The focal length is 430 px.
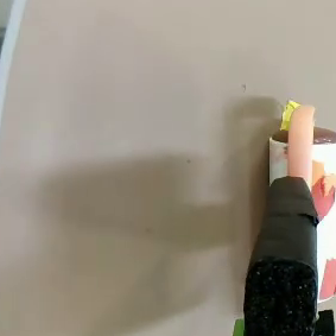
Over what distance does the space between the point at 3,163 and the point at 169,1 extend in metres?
0.106

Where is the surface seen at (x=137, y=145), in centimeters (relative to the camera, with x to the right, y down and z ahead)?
(-1.4, -1.0, 19.7)

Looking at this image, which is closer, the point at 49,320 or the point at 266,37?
the point at 49,320

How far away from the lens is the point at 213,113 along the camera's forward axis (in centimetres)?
22.5

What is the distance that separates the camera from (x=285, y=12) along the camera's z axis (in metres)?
0.253

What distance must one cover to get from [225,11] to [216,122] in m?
0.061

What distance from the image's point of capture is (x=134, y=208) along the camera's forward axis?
20.0 centimetres

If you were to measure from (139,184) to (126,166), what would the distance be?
0.012 m

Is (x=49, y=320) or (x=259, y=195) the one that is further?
(x=259, y=195)

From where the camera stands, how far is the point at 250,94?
24.1 centimetres

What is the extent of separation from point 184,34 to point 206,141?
5.6cm

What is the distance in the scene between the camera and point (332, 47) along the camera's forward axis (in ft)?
0.962

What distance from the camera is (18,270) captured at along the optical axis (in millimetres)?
166

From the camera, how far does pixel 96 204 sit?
0.614 ft

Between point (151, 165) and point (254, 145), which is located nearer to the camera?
point (151, 165)

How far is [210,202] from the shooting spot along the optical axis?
0.762 ft

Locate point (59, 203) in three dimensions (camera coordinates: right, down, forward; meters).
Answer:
(-0.045, 0.014, 0.176)
